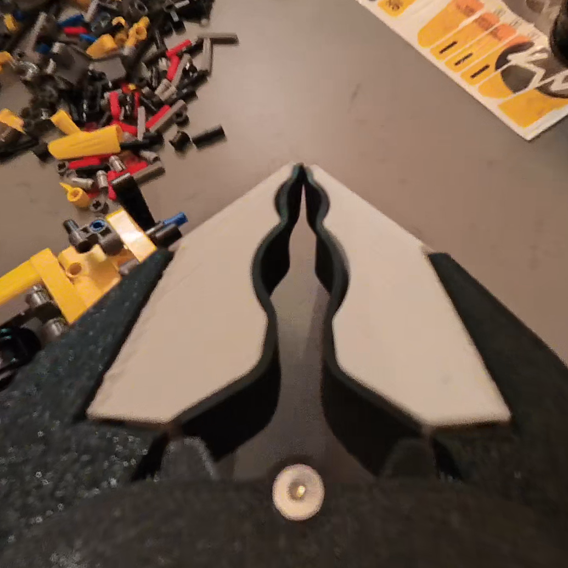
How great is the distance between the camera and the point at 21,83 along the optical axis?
0.257 m

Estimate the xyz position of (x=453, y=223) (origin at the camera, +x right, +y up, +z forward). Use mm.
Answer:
(69, 26, 174)

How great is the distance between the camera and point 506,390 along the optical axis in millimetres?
70

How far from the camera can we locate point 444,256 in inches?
3.69

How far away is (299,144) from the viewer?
7.95 inches

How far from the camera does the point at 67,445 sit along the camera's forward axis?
6.7 centimetres

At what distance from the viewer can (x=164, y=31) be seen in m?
0.244

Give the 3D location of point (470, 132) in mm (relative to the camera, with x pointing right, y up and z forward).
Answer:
(84, 69, 184)

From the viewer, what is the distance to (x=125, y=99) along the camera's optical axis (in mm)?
226

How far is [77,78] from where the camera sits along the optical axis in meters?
0.241

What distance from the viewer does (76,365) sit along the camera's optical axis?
0.076 meters

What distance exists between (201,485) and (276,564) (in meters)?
0.012

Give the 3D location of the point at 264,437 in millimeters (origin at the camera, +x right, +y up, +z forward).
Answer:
(-6, -51, 167)
